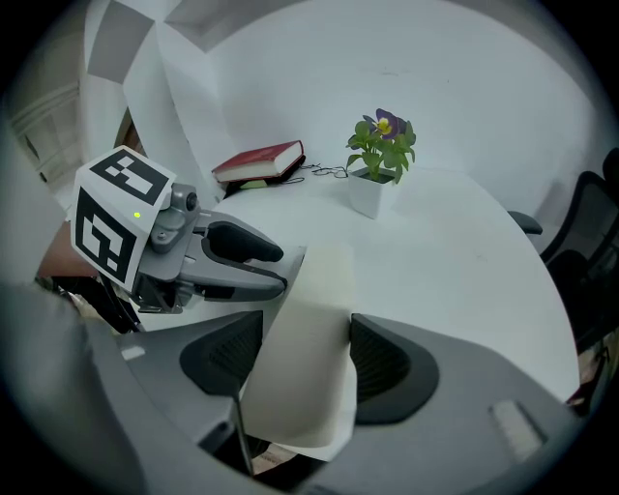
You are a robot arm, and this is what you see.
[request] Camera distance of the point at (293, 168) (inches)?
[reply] It's 17.7in away.
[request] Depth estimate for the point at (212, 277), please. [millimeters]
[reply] 94mm from the camera.
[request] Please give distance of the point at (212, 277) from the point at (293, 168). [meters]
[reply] About 0.452m apart.
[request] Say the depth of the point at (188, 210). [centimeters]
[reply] 10.4cm from the camera.
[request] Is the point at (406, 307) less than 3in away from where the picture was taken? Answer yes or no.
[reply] no
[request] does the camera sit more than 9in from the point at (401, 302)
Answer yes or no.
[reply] no
